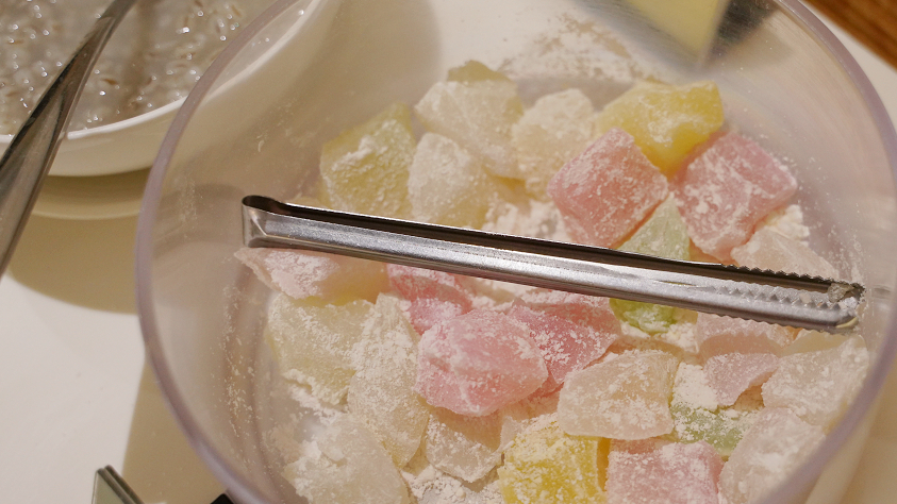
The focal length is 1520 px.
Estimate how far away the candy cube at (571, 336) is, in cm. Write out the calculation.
Endpoints: (607, 298), (534, 395)
Real span ≈ 3.5 cm
Span in pixels = √((607 − 534)² + (395 − 298)²) = 121 px
Distance = focal length × real span / span in pixels = 1520 × 3.5 / 121 = 44.0 cm
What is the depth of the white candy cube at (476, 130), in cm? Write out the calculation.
Endpoints: (414, 111), (522, 111)
Real span ≈ 3.4 cm
Span in pixels = 522 − 414 = 108 px
Distance = focal length × real span / span in pixels = 1520 × 3.4 / 108 = 47.9 cm
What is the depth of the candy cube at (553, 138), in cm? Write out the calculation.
Endpoints: (592, 104), (526, 189)
Real span ≈ 3.4 cm
Span in pixels = √((592 − 526)² + (189 − 104)²) = 108 px
Distance = focal length × real span / span in pixels = 1520 × 3.4 / 108 = 47.9 cm
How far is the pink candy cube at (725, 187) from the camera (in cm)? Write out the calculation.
Endpoints: (692, 242), (778, 161)
Real span ≈ 3.6 cm
Span in pixels = √((778 − 692)² + (242 − 161)²) = 118 px
Distance = focal length × real span / span in pixels = 1520 × 3.6 / 118 = 46.4 cm
